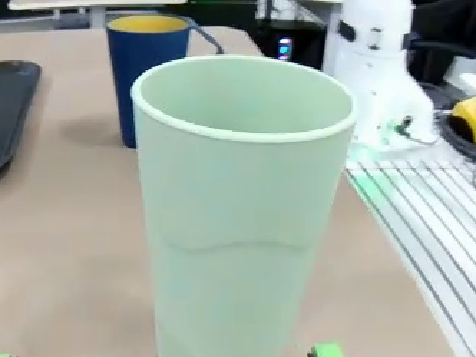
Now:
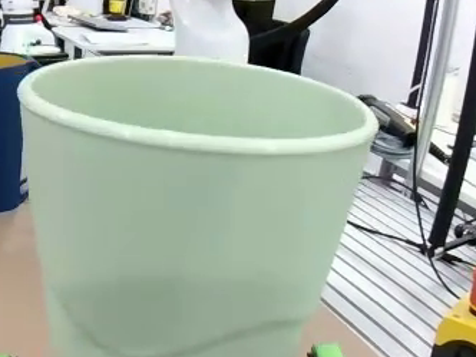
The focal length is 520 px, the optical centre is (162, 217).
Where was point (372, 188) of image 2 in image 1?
out of view
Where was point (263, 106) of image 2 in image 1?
[309, 102]
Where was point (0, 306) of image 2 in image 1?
[142, 221]
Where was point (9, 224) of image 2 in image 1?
hidden
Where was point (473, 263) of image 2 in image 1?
out of view
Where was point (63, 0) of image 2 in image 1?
out of view
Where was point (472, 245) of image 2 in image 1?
out of view
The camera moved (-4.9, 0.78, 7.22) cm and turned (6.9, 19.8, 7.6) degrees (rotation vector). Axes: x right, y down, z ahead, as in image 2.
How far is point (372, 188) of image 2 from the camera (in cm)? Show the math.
Same point in image 1: out of view, so can't triangulate
Depth by eye ≈ 87.8 cm
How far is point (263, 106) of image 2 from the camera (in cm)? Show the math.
Same point in image 1: (309, 102)
Lens distortion: too large to triangulate
Depth by eye ≈ 15.2 cm
